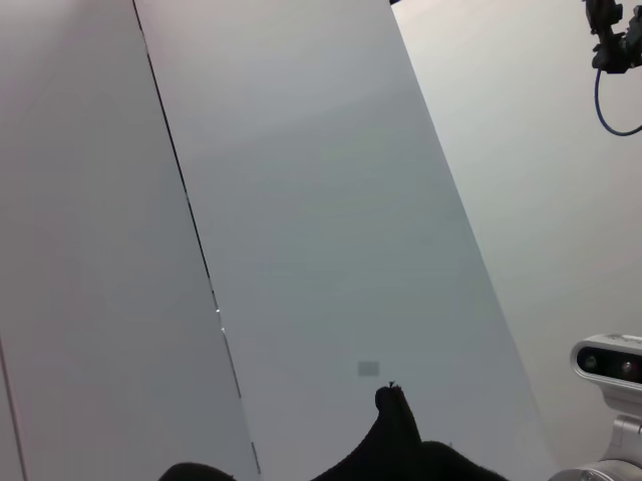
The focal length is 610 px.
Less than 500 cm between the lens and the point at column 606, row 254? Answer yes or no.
yes
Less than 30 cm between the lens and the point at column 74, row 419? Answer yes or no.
no
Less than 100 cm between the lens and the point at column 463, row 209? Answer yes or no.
yes
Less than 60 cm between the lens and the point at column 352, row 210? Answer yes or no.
no
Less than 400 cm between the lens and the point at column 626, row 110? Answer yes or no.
yes
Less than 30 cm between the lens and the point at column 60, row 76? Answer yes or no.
no
